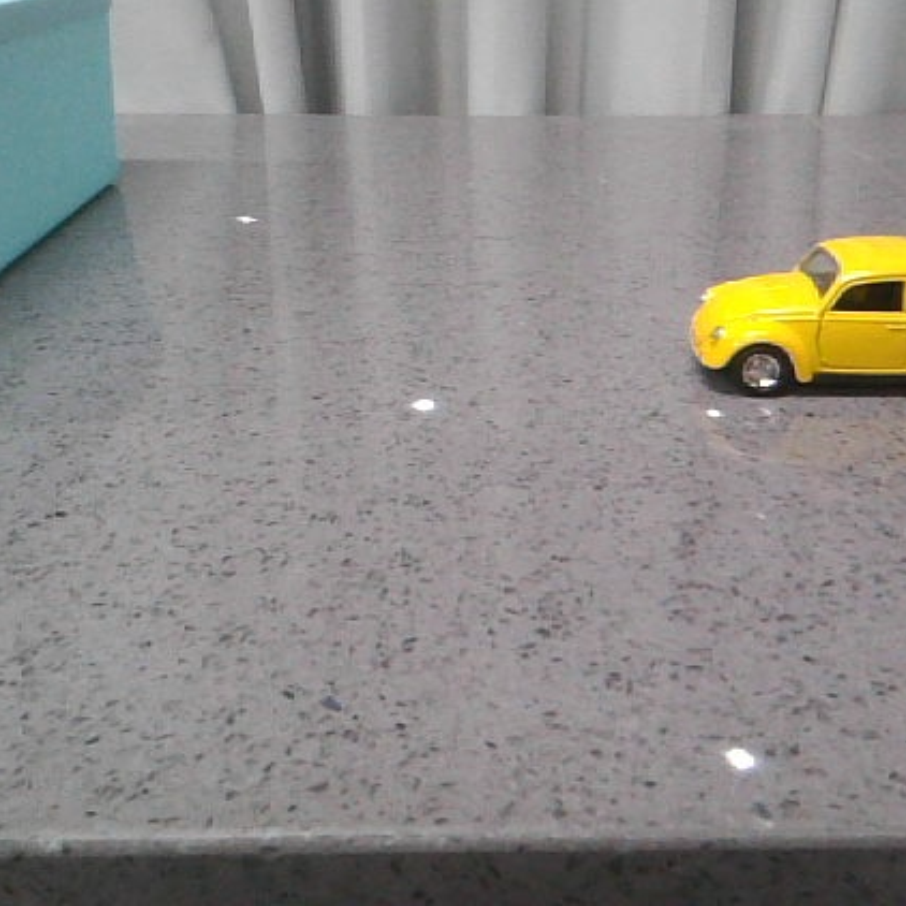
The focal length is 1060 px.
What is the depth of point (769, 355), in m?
0.31
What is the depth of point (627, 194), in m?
0.79
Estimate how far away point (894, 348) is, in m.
0.31
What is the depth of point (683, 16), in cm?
72.5
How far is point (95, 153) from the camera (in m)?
0.52
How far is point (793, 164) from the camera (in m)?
0.76
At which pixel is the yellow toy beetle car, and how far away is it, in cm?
(885, 305), 31.3 cm
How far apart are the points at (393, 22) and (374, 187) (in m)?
0.12
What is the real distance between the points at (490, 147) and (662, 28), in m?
0.14
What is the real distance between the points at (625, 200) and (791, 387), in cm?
50.3
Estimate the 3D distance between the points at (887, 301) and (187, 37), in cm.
58.2
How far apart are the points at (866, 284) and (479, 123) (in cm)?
49.4
